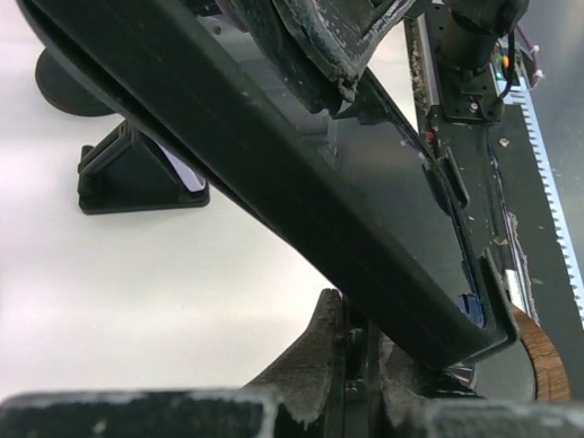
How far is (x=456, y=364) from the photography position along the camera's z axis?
3.56 inches

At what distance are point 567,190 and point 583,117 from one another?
11.9 centimetres

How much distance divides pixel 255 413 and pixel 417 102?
0.566 m

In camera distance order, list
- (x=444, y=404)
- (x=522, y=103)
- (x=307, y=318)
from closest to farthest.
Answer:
(x=444, y=404)
(x=307, y=318)
(x=522, y=103)

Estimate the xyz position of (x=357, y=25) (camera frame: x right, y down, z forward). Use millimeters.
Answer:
(14, -41, 105)

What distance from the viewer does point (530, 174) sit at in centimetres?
50.6

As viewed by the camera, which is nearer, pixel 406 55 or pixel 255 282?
pixel 255 282

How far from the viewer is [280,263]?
1.481ft

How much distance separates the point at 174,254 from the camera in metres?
0.455

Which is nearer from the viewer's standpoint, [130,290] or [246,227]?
[130,290]

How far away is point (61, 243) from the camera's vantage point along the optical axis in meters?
0.459

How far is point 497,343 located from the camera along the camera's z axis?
9.2 cm

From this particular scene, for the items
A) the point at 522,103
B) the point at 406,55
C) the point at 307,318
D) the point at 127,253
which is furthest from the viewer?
the point at 406,55

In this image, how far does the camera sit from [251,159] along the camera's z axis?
2.64 inches

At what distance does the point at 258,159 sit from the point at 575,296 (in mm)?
468

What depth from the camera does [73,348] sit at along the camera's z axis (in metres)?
0.412

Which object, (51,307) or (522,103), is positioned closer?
(51,307)

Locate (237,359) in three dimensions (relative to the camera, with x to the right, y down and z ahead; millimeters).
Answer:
(-43, 116, 407)

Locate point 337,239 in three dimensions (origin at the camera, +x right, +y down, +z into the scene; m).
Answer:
(0.007, 0.003, 0.073)

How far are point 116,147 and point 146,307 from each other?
0.136 m

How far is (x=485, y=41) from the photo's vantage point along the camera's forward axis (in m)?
0.532

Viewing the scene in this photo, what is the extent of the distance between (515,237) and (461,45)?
0.234 metres

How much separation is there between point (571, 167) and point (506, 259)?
0.506 ft
